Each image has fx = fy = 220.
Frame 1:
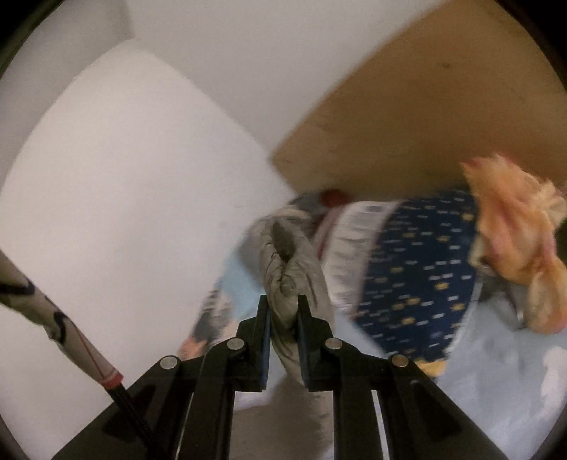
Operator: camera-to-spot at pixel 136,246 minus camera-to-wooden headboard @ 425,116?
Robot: The depth offset of the spot at pixel 136,246 relative to the wooden headboard @ 425,116 is 60.5 cm.
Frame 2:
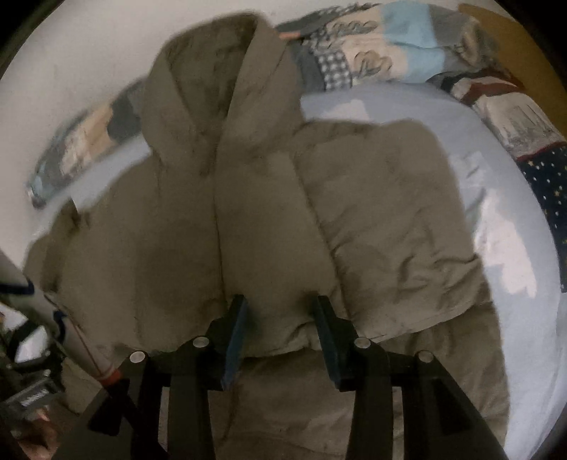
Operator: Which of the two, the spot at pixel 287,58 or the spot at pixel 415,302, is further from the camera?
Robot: Comparing the spot at pixel 415,302 and the spot at pixel 287,58, the more distant object is the spot at pixel 287,58.
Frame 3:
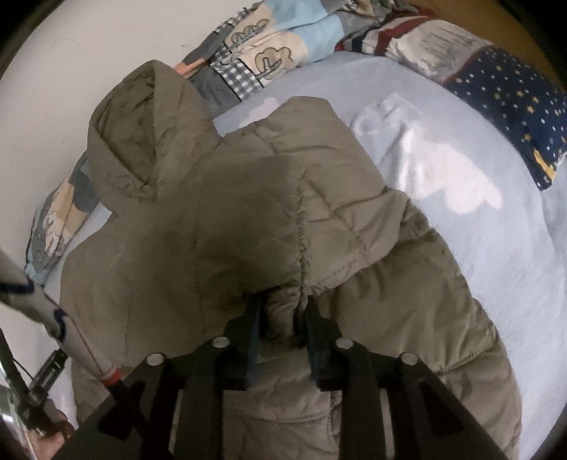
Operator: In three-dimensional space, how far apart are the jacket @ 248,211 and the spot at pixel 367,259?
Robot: Taking depth into account, the jacket @ 248,211 and the spot at pixel 367,259 are 8.3 cm apart.
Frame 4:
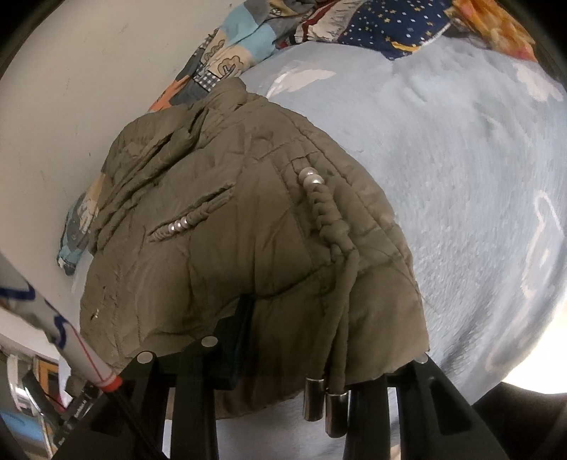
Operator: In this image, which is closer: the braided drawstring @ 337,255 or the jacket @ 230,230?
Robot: Comparing how far the braided drawstring @ 337,255 and the jacket @ 230,230 are from the camera, the nearer is the braided drawstring.
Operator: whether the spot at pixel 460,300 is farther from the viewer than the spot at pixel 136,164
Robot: no
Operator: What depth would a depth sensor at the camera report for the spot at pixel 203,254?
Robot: Relative to the camera, the spot at pixel 203,254 sits at a depth of 14.1 cm.
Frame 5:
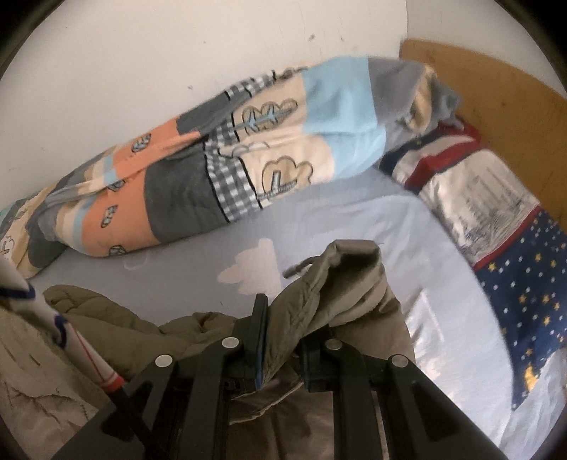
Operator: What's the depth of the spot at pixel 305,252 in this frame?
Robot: The camera sees the spot at pixel 305,252 at a depth of 30.9 cm.
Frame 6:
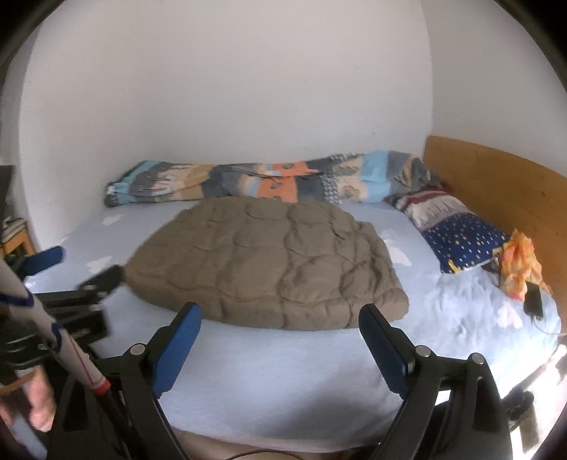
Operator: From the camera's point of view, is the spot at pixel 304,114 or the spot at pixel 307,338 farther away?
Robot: From the camera's viewpoint, the farther of the spot at pixel 307,338 and the spot at pixel 304,114 is the spot at pixel 304,114.
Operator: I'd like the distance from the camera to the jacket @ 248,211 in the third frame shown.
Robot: The jacket @ 248,211 in the third frame shown is at a depth of 14.3 cm.
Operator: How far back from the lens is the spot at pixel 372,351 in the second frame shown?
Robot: From the lens, the spot at pixel 372,351 in the second frame shown is about 6.8 cm away.
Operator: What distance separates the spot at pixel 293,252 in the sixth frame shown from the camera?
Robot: Measured from the camera, the spot at pixel 293,252 in the sixth frame shown is 37.6 cm away.
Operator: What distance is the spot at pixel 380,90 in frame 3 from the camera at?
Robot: From the lens, the spot at pixel 380,90 in frame 3 is about 26.4 cm away.
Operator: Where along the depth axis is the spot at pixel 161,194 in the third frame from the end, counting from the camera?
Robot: The spot at pixel 161,194 in the third frame from the end has a depth from the camera of 24.1 cm.
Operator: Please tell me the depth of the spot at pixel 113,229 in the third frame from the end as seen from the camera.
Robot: The distance from the camera to the spot at pixel 113,229 in the third frame from the end is 31.0 cm.
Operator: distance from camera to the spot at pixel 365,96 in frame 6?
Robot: Measured from the camera, the spot at pixel 365,96 in frame 6 is 106.0 cm away.
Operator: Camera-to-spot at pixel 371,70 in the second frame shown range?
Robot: Relative to the camera, the spot at pixel 371,70 in the second frame shown sits at a depth of 30.1 cm.
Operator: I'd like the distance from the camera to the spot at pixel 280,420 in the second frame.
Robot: The spot at pixel 280,420 in the second frame appears at a camera distance of 9.9 cm.
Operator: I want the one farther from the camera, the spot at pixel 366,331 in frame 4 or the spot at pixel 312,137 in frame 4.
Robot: Of the spot at pixel 366,331 in frame 4 and the spot at pixel 312,137 in frame 4, the more distant from the viewpoint is the spot at pixel 312,137 in frame 4.
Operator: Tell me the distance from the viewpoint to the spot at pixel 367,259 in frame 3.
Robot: Looking through the camera, the spot at pixel 367,259 in frame 3 is about 13.0 cm away.
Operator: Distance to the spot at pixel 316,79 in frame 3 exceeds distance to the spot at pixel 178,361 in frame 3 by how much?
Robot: Along the optical axis, the spot at pixel 316,79 in frame 3 is offset behind the spot at pixel 178,361 in frame 3 by 27.9 cm.
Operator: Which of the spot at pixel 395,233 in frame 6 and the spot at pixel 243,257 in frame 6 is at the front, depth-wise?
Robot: Between the spot at pixel 395,233 in frame 6 and the spot at pixel 243,257 in frame 6, the lens is nearest to the spot at pixel 243,257 in frame 6.
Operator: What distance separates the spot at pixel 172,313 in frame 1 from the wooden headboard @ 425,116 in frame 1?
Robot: From the spot at pixel 172,313 in frame 1 to the wooden headboard @ 425,116 in frame 1 it is 129.6 cm.
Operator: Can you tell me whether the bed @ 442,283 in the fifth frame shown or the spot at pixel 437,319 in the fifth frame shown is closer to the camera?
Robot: Comparing the bed @ 442,283 in the fifth frame shown with the spot at pixel 437,319 in the fifth frame shown, the nearer to the camera is the spot at pixel 437,319 in the fifth frame shown.
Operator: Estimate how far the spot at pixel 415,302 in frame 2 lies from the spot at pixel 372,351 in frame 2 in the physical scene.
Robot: Taking depth into account, the spot at pixel 372,351 in frame 2 and the spot at pixel 415,302 in frame 2 are 7.1 cm apart.
